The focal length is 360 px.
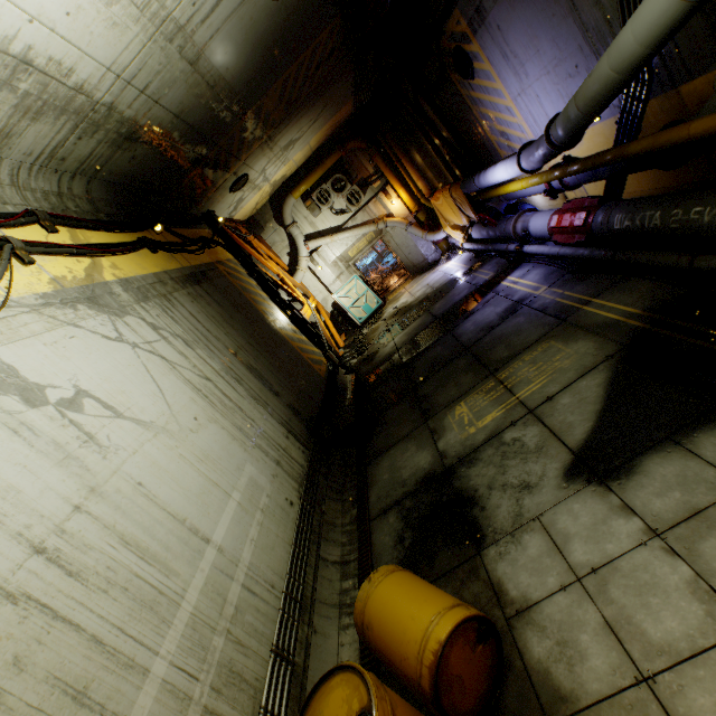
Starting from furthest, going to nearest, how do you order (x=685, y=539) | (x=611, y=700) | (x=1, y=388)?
(x=1, y=388)
(x=685, y=539)
(x=611, y=700)

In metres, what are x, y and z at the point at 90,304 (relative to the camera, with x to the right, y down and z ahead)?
(-3.60, -0.71, 4.81)

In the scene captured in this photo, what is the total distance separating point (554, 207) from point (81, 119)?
35.4 ft

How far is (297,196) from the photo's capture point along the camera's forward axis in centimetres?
1595

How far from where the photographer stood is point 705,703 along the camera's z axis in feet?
7.20

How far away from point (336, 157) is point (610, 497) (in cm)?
1598

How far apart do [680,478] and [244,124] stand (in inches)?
415

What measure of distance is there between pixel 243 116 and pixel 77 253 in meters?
5.48

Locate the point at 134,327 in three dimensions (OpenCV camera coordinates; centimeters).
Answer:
(-328, -45, 525)

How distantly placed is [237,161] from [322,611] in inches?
437

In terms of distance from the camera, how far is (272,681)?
3.45 metres

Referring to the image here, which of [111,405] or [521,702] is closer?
[521,702]

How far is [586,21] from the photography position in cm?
563

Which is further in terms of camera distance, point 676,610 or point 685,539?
point 685,539

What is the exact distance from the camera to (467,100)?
1020cm

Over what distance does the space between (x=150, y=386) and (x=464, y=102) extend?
11.3 m

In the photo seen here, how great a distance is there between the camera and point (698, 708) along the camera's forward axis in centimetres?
220

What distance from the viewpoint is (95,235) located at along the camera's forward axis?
19.6 feet

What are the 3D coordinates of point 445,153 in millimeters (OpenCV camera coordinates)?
(3509, -8158, 14305)

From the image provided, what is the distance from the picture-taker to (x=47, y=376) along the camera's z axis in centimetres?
365

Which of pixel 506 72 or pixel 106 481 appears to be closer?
pixel 106 481

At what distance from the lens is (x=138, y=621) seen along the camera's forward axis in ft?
9.53

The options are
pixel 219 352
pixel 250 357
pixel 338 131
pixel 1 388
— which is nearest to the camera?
pixel 1 388
